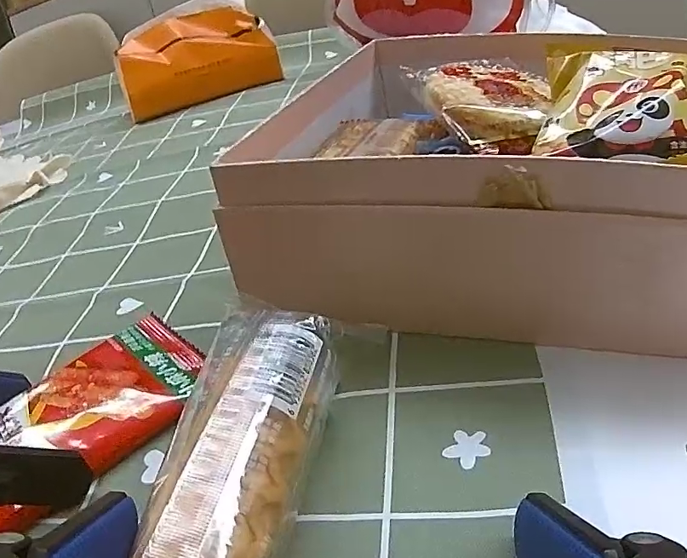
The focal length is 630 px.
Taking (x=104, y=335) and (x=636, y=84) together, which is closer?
(x=636, y=84)

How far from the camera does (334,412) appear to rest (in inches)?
7.83

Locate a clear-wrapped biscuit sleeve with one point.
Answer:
(231, 484)

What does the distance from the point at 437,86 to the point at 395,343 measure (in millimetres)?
135

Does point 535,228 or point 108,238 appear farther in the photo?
point 108,238

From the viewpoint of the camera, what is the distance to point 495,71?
306 millimetres

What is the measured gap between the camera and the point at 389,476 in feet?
0.566

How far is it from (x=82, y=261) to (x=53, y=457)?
199 mm

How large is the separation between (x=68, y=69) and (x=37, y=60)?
0.088 m

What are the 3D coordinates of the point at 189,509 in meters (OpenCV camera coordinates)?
(-0.034, 0.050, 0.130)

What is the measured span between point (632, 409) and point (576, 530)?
0.089m

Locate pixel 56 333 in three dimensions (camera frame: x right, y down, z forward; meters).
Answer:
(-0.135, 0.023, 0.277)

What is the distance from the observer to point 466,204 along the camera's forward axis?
193 mm

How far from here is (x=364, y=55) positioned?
35.1cm

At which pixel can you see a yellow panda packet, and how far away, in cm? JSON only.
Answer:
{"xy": [632, 117], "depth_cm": 21.5}

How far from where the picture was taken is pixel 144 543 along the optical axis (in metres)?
0.124

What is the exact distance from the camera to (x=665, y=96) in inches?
8.31

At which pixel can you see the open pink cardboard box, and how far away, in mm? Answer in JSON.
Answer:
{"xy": [503, 280], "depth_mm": 201}

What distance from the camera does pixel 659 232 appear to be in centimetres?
17.3

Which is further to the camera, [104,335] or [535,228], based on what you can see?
[104,335]
